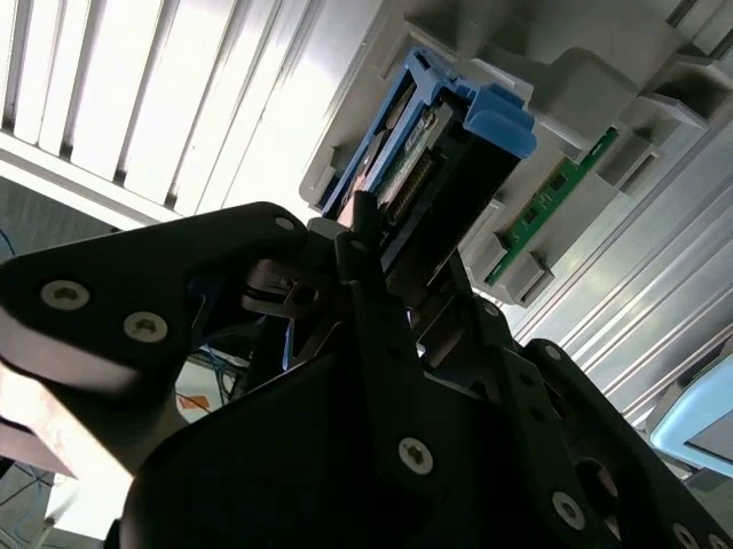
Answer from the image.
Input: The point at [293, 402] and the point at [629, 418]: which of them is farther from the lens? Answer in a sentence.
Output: Of the point at [293, 402] and the point at [629, 418], the one sitting further away is the point at [629, 418].
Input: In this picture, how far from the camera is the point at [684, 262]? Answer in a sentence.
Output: From the lens, the point at [684, 262] is about 14.5 inches away.
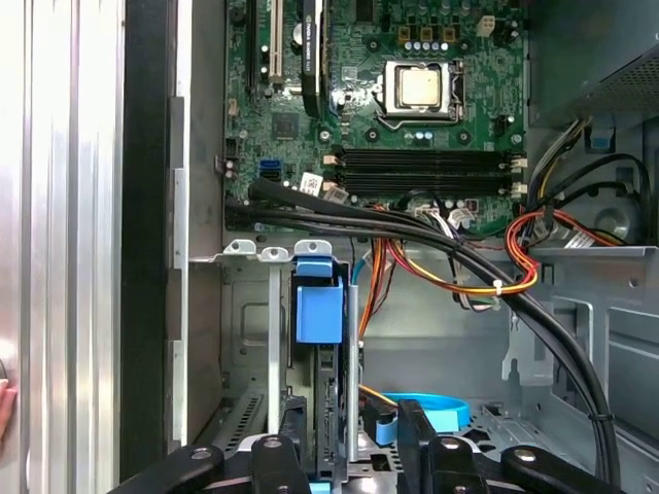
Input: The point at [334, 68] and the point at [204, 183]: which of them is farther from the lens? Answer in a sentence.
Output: Of the point at [334, 68] and the point at [204, 183], the one sitting further away is the point at [334, 68].
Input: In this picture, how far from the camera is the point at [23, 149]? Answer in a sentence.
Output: From the lens, the point at [23, 149] is about 13.7 inches away.
